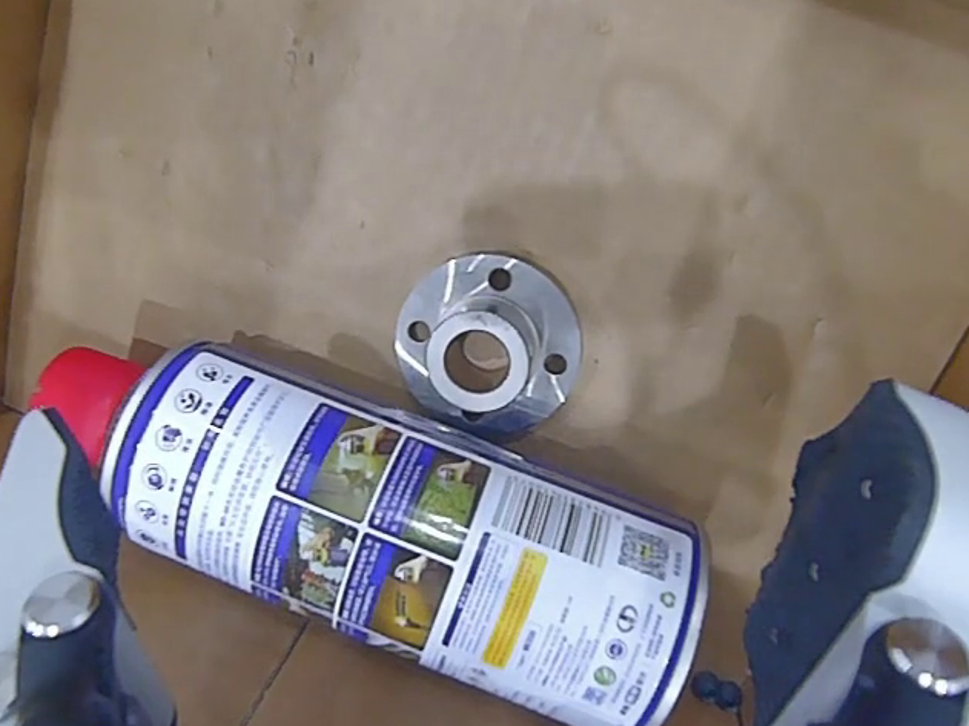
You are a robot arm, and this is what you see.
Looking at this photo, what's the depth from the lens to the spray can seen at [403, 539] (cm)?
18.2cm
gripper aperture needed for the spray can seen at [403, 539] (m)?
0.061m
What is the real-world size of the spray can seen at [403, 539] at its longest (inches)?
6.3in
